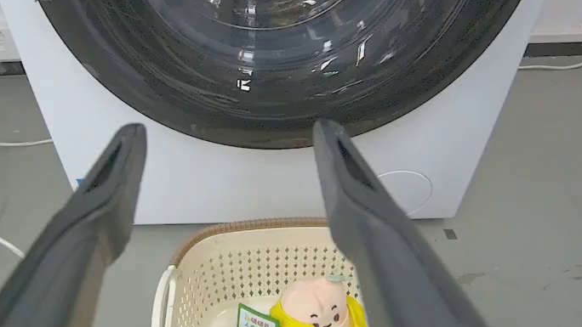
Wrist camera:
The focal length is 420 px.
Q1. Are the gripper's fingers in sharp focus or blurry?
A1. Somewhat blurry

Q2. How far from the camera would you say the spot at pixel (x=165, y=226) is in inches? Roughly is fine.
A2. 28

Q3. What's the distance from my viewpoint to the door at (x=229, y=131) in inches? Roughly is fine.
A3. 19

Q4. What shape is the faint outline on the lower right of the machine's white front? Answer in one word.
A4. Oval

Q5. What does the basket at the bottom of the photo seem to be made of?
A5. It seems to be made of plastic.

Q6. In three-dimensional space, how far apart are the spot at pixel (x=165, y=226) and the door at (x=229, y=131) in inches? Roughly is fine.
A6. 11

